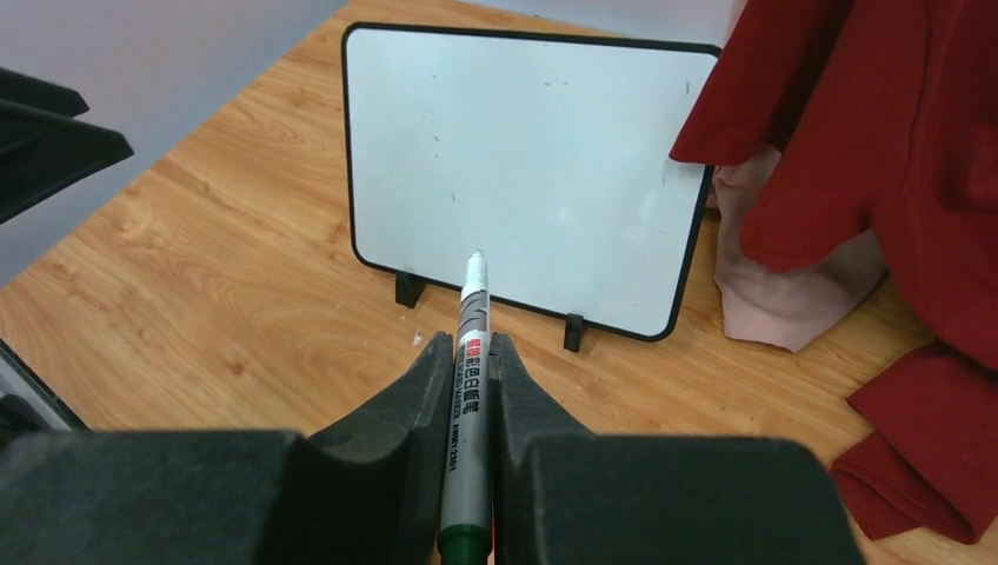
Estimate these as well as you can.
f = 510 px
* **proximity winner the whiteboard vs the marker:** The marker
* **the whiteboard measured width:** 203 mm
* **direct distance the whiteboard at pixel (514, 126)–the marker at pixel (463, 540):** 327 mm
